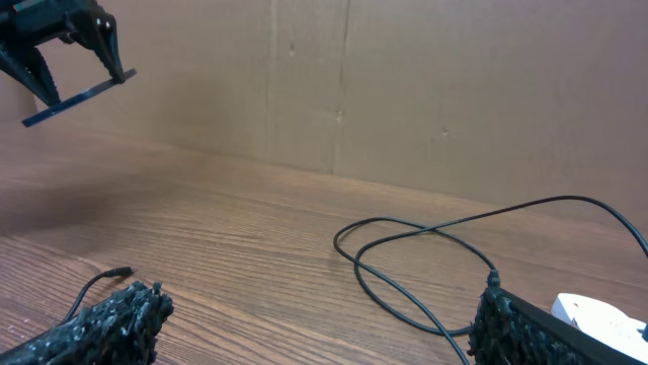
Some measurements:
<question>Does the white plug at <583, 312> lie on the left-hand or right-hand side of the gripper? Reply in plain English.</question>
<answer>The white plug at <583, 312> lies to the gripper's right.</answer>
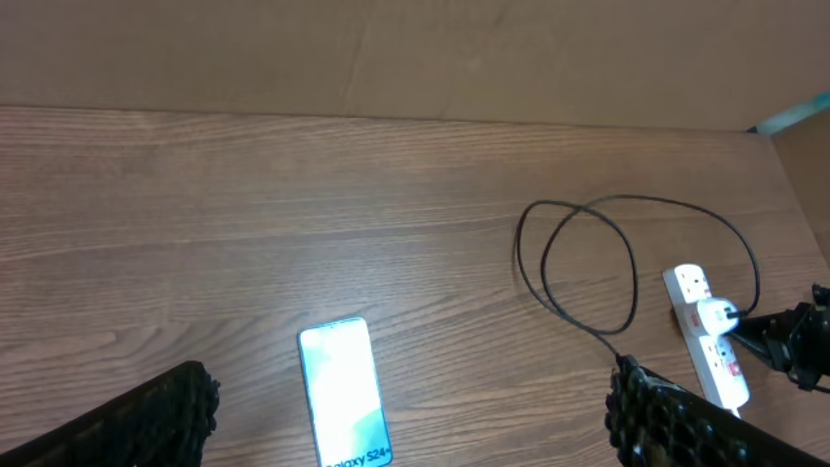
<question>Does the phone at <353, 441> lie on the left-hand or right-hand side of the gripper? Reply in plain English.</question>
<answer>The phone at <353, 441> lies to the gripper's left.</answer>
